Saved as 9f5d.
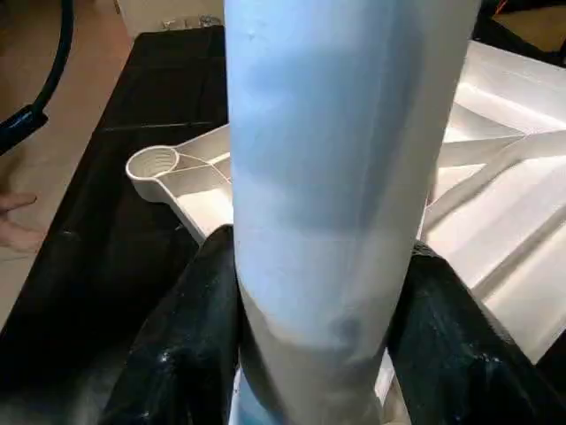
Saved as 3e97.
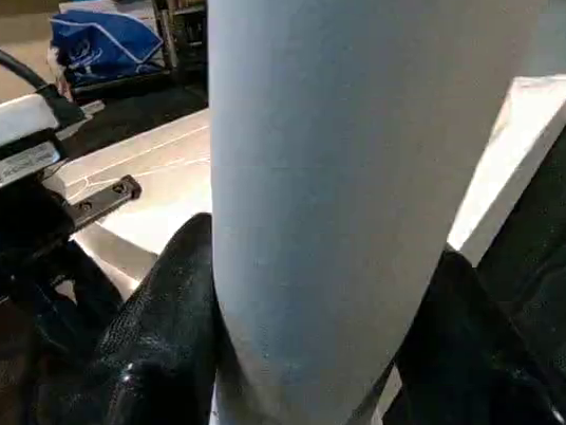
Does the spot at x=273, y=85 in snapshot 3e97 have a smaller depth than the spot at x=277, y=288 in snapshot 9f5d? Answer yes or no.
yes
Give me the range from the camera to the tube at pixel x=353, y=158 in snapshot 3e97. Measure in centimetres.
5.0
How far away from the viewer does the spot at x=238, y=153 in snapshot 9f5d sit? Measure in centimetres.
6.5
